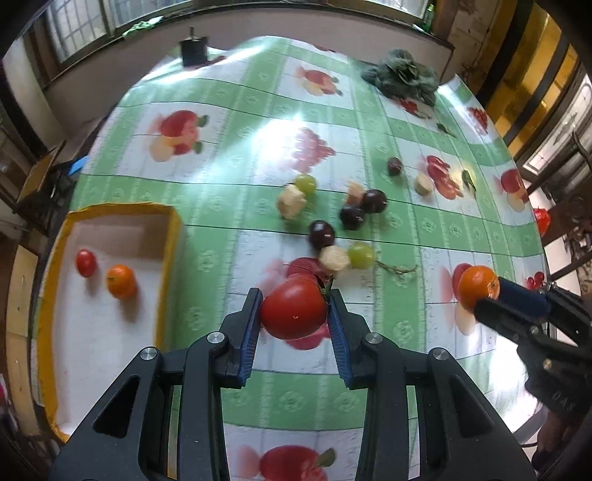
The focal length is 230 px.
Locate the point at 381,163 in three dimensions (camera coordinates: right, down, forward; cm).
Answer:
(12.3, -10.8, 28.8)

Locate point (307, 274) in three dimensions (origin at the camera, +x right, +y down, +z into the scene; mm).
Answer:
(14, 32, 218)

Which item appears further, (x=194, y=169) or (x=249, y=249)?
(x=194, y=169)

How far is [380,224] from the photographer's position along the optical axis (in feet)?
0.809

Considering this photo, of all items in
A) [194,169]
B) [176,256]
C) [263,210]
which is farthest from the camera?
[194,169]

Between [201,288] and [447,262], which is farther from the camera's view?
[447,262]

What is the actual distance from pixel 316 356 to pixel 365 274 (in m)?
0.094

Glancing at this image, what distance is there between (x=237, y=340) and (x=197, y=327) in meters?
0.138

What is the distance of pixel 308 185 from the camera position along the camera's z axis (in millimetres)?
241

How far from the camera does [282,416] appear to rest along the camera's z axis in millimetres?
160

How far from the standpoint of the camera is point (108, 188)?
232mm

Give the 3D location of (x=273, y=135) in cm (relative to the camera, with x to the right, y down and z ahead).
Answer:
(-2.8, -14.9, 29.7)

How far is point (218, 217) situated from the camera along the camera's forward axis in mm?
241

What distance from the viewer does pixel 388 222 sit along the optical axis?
249 millimetres

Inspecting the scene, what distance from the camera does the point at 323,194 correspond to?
258 mm

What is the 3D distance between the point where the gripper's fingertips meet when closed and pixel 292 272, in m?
0.088

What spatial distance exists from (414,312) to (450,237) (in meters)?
0.118

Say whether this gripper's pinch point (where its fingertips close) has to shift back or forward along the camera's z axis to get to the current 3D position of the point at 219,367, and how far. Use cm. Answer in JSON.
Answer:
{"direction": "back", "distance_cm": 6.3}

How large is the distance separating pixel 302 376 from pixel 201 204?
210 millimetres

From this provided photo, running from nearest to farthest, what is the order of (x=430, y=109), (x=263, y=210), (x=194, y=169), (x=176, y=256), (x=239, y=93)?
(x=176, y=256)
(x=263, y=210)
(x=194, y=169)
(x=239, y=93)
(x=430, y=109)

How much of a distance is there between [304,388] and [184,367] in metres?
0.148

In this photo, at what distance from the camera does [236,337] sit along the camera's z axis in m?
0.081

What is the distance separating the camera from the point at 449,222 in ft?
0.841

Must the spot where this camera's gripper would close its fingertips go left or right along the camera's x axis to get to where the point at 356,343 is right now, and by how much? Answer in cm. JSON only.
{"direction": "right", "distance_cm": 2.4}

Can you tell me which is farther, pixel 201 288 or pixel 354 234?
pixel 354 234

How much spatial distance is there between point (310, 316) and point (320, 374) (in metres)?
0.113

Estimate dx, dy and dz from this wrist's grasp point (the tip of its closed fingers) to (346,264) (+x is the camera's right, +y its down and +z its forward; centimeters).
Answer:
(4.9, -1.4, 7.5)
